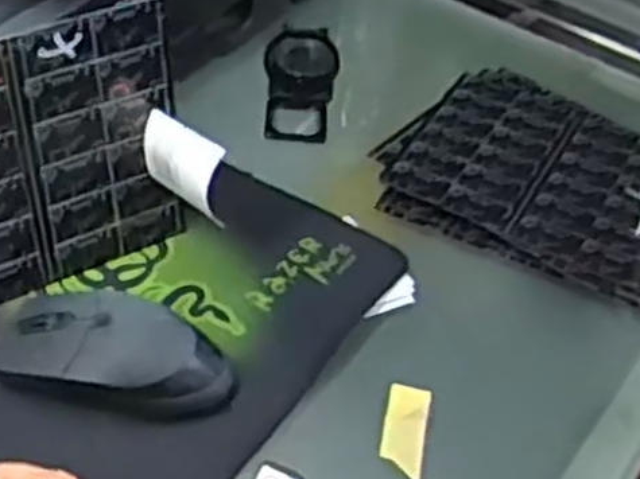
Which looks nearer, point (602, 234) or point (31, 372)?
point (31, 372)

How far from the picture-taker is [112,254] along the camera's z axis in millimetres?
575

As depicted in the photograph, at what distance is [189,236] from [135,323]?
0.10 metres

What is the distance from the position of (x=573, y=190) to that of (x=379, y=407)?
0.757 feet

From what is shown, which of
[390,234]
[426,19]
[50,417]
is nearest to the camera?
[50,417]

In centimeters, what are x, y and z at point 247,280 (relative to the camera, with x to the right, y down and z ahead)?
(-4.0, 2.3, 57.5)

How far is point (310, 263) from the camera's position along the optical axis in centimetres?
59.1

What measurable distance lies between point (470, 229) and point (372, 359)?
13.4 cm

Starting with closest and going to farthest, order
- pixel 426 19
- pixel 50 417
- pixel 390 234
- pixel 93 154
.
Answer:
pixel 50 417, pixel 93 154, pixel 390 234, pixel 426 19

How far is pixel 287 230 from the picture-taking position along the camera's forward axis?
0.61m

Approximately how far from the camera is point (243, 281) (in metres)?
0.57

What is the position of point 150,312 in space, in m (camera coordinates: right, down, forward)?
(-0.084, 0.036, 0.509)

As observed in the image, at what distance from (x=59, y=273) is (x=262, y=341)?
0.381 feet

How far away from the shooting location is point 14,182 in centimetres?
51.4

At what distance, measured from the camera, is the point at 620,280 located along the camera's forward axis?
0.62m

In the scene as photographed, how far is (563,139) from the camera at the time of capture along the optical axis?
71.2 centimetres

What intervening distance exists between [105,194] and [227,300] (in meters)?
0.09

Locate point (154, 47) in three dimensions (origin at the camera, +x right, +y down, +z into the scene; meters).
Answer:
(-0.084, -0.098, 0.527)

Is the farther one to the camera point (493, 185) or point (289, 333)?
point (493, 185)

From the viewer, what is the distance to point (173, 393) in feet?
1.63

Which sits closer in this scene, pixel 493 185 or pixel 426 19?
pixel 493 185

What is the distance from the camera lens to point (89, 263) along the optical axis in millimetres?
566

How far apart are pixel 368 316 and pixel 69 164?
179 mm
